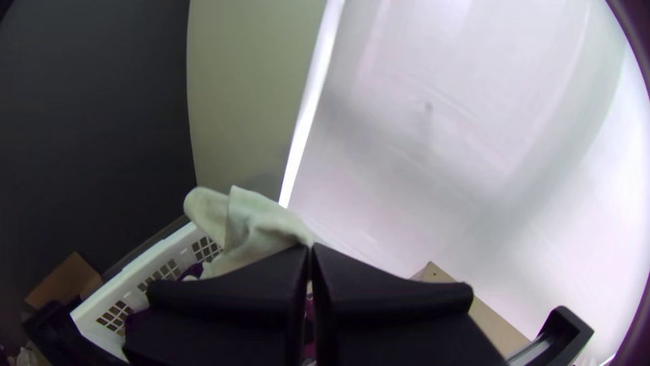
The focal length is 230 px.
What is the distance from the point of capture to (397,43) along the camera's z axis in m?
0.331

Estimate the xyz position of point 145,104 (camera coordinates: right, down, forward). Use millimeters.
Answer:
(-592, -301, 659)

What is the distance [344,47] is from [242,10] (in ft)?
0.987

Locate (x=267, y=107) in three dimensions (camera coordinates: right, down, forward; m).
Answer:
(-0.107, -0.208, 0.576)

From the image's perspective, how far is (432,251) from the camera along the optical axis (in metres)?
0.502

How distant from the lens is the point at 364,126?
460mm

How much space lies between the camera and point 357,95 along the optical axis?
434 millimetres

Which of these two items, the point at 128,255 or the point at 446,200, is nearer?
the point at 446,200

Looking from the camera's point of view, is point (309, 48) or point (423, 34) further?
point (309, 48)

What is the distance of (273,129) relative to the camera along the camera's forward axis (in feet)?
1.985

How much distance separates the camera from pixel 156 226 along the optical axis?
43.35 inches

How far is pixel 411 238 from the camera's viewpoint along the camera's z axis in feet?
1.722

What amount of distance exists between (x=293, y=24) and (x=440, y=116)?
1.145 ft

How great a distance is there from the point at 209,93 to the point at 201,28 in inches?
9.09

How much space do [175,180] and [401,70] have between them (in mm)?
1084

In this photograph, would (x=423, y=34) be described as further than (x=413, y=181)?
No

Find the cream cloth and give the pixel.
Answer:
(254, 223)

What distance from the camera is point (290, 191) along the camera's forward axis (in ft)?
2.344
